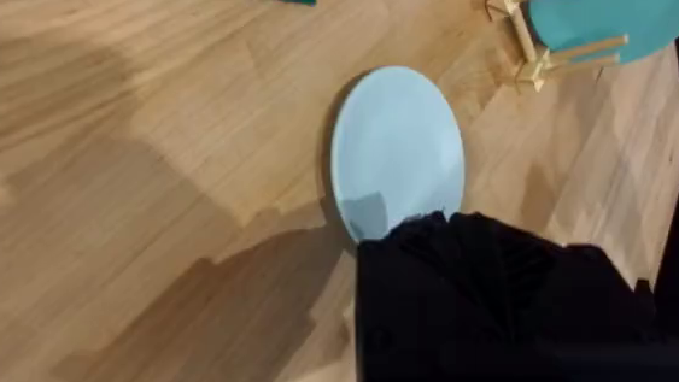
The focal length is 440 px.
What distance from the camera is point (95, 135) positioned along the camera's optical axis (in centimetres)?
15.6

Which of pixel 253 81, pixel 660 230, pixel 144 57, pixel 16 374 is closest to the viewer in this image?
pixel 16 374

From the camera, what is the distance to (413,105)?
263 millimetres

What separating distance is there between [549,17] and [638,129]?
0.34m

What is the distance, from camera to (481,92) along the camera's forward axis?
32.4 cm

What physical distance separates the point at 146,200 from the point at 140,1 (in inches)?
2.94

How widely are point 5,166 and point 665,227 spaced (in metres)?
0.81

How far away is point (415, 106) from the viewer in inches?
10.38

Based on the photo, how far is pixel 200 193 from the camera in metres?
0.18

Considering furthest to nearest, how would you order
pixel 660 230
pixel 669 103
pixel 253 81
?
pixel 669 103 → pixel 660 230 → pixel 253 81

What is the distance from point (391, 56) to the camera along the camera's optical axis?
0.26m

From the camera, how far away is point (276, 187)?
20.5cm

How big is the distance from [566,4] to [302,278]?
29.8 cm

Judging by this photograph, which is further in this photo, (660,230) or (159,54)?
(660,230)

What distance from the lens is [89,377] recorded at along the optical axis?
6.09 inches

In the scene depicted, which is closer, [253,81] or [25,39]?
[25,39]

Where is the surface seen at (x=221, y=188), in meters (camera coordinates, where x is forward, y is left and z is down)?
(0.188, 0.050, -0.001)

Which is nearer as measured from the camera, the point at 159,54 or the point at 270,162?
the point at 159,54

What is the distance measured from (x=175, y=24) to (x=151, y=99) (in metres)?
0.03

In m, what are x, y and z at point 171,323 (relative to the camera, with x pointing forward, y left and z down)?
(0.173, 0.066, 0.052)

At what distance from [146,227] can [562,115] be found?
392 mm

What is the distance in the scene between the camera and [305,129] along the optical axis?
217 mm

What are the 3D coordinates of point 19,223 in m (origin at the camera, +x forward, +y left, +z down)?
(0.142, 0.102, 0.010)
